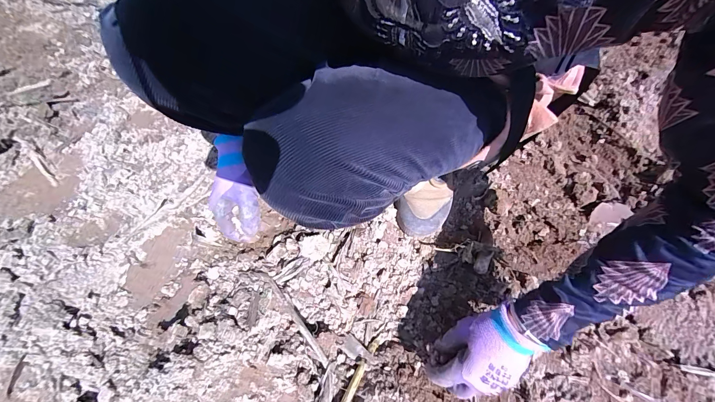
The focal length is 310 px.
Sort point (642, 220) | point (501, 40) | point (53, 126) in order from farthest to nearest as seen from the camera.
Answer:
point (53, 126)
point (642, 220)
point (501, 40)

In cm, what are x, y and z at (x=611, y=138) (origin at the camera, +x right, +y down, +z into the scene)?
(50.3, -12.4, 61.5)

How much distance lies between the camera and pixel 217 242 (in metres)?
0.534

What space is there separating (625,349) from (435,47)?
0.501 m

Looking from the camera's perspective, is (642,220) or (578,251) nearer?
(642,220)

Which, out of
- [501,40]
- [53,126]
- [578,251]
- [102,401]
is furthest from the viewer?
[53,126]

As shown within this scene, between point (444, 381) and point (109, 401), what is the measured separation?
1.459ft

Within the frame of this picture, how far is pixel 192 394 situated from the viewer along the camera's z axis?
1.379 feet

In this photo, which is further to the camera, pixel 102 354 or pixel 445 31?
pixel 102 354

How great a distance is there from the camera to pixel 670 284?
273 mm

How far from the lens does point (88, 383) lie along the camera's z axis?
43.5 cm

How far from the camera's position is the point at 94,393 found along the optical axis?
1.427 ft

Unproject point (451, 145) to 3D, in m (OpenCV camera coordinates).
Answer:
(0.087, -0.051, 0.289)

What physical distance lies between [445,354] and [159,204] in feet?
1.763

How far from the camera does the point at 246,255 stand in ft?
1.654

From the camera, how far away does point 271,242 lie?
53.0 cm

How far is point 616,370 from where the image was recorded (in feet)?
1.417

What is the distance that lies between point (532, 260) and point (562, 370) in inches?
6.26

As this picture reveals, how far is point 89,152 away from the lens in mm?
618

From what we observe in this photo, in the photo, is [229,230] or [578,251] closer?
[229,230]

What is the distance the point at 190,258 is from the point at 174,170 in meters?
0.175

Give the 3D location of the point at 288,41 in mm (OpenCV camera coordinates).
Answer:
(-65, -150, 292)

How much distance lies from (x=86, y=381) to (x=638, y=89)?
108.8cm
